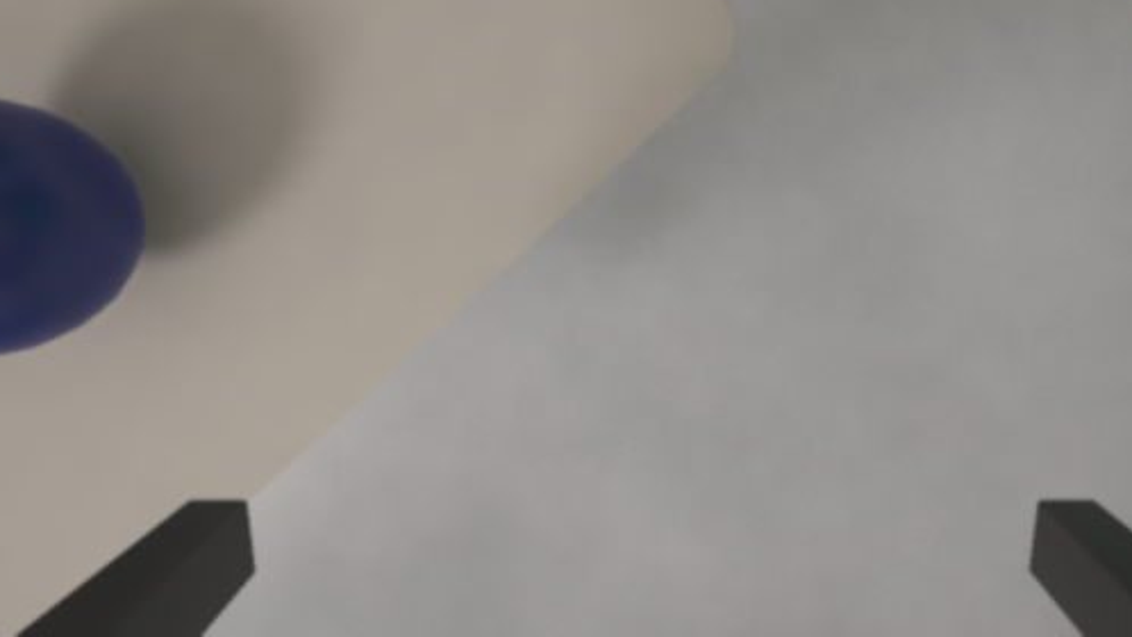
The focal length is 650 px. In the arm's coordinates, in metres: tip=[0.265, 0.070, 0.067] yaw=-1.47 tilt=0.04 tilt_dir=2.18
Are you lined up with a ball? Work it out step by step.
Ball: pixel (21, 226)
Spot straight below the gripper: (652, 389)
Error right in the image ≈ -0.092 m
Error up in the image ≈ 0.041 m
Image right, in the arm's axes = (cos(yaw), sin(yaw)) = (cos(-1.47), sin(-1.47)) = (0.101, -0.995)
Image up, in the arm's axes = (-sin(yaw), cos(yaw)) = (0.995, 0.101)
Move = error right × image right + error up × image up = -0.092 × (0.101, -0.995) + 0.041 × (0.995, 0.101) = (0.032, 0.096) m
Goal = tip + move = (0.265, 0.070) + (0.032, 0.096) = (0.297, 0.166) m
Distance to move = √(0.032² + 0.096²) = 0.101 m
Lined up (within 0.02 m)? 0.101 ≥ 0.02, so no
